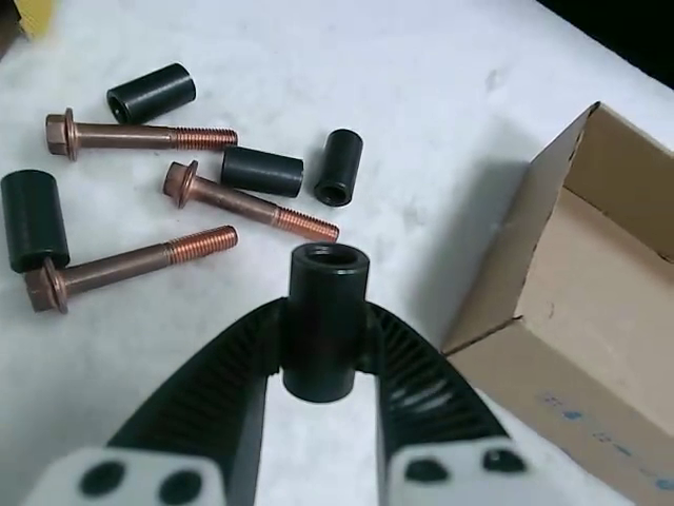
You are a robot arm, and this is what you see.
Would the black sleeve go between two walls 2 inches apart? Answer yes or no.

Yes.

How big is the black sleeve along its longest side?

1.6 inches.

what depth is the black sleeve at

4.5 inches.

